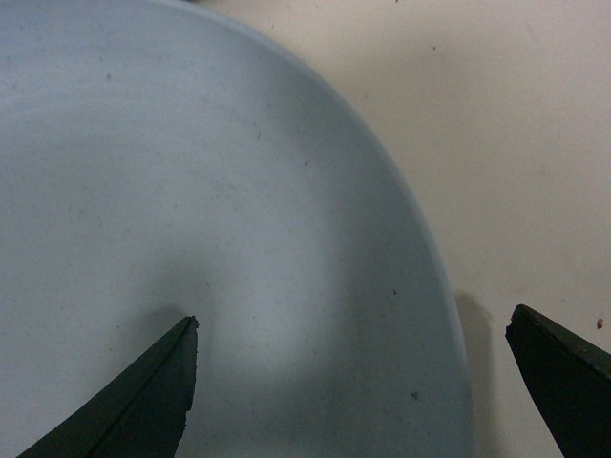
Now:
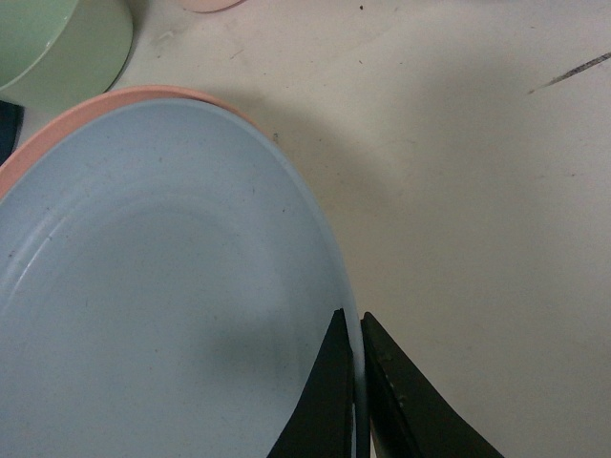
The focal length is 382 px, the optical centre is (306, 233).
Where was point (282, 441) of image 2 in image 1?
on the gripper
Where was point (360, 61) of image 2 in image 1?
out of view
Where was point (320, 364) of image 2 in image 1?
on the gripper
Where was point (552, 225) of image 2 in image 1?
out of view
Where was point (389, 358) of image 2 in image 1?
on the gripper
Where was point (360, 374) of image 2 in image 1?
on the gripper
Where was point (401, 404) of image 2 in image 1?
on the gripper
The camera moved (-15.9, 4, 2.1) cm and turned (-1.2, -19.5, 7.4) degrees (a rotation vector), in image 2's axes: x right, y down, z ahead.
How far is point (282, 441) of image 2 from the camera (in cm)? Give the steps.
Match in image 1: it moves with the camera, so can't triangulate
Depth ≈ 6.1 cm
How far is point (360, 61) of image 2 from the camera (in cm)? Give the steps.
Match in image 1: out of view, so can't triangulate
Depth ≈ 18.1 cm
